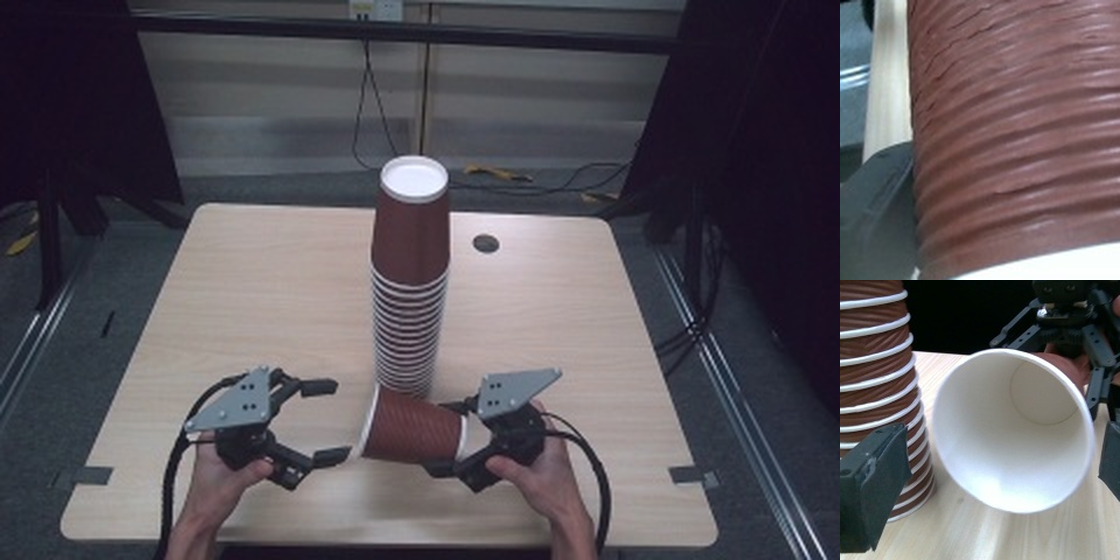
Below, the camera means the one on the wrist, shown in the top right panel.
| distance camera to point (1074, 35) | 6.0cm. |
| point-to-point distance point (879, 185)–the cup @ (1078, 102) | 3.7cm. |
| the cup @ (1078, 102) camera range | 5.7cm. |
